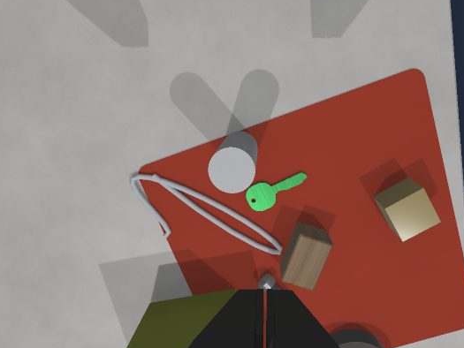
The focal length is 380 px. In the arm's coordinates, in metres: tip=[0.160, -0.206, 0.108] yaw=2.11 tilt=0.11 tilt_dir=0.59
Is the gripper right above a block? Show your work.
Block: pixel (305, 256)
Spot straight below the gripper: (264, 177)
Gap right in the image ≈ 0.034 m
Gap up in the image ≈ -0.059 m
Image right, in the arm's axes = (cos(yaw), sin(yaw)) = (cos(2.11), sin(2.11)) = (-0.513, 0.858)
Image up, in the arm's axes = (-sin(yaw), cos(yaw)) = (-0.858, -0.513)
Move = gap right × image right + gap up × image up = 0.034 × (-0.513, 0.858) + (-0.059) × (-0.858, -0.513) = (0.033, 0.059) m
New position = tip + move = (0.160, -0.206) + (0.033, 0.059) = (0.193, -0.147) m
Distance to move = √(0.033² + 0.059²) = 0.068 m
Lined up (within 0.02 m)? 0.068 ≥ 0.02, so no
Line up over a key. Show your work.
Key: pixel (270, 192)
Spot straight below the gripper: (264, 177)
Gap right in the image ≈ 0.004 m
Gap up in the image ≈ -0.012 m
Image right, in the arm's axes = (cos(yaw), sin(yaw)) = (cos(2.11), sin(2.11)) = (-0.513, 0.858)
Image up, in the arm's axes = (-sin(yaw), cos(yaw)) = (-0.858, -0.513)
Move = gap right × image right + gap up × image up = 0.004 × (-0.513, 0.858) + (-0.012) × (-0.858, -0.513) = (0.008, 0.010) m
New position = tip + move = (0.160, -0.206) + (0.008, 0.010) = (0.168, -0.196) m
Distance to move = √(0.008² + 0.010²) = 0.013 m
Lined up before the move (within 0.02 m)? 0.013 < 0.02, so yes
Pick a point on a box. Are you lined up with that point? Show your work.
Box: pixel (165, 343)
Spot straight below the gripper: (264, 177)
Gap right in the image ≈ -0.077 m
Gap up in the image ≈ -0.117 m
Image right, in the arm's axes = (cos(yaw), sin(yaw)) = (cos(2.11), sin(2.11)) = (-0.513, 0.858)
Image up, in the arm's axes = (-sin(yaw), cos(yaw)) = (-0.858, -0.513)
Move = gap right × image right + gap up × image up = -0.077 × (-0.513, 0.858) + (-0.117) × (-0.858, -0.513) = (0.140, -0.006) m
New position = tip + move = (0.160, -0.206) + (0.140, -0.006) = (0.300, -0.212) m
Distance to move = √(0.140² + (-0.006)²) = 0.140 m
Lined up (within 0.02 m)? 0.140 ≥ 0.02, so no
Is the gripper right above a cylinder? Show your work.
Cylinder: pixel (234, 162)
Spot straight below the gripper: (264, 177)
Gap right in the image ≈ -0.019 m
Gap up in the image ≈ 0.030 m
Image right, in the arm's axes = (cos(yaw), sin(yaw)) = (cos(2.11), sin(2.11)) = (-0.513, 0.858)
Image up, in the arm's axes = (-sin(yaw), cos(yaw)) = (-0.858, -0.513)
Move = gap right × image right + gap up × image up = -0.019 × (-0.513, 0.858) + 0.030 × (-0.858, -0.513) = (-0.016, -0.032) m
New position = tip + move = (0.160, -0.206) + (-0.016, -0.032) = (0.144, -0.238) m
Distance to move = √((-0.016)² + (-0.032)²) = 0.036 m
Lined up (within 0.02 m)? 0.036 ≥ 0.02, so no
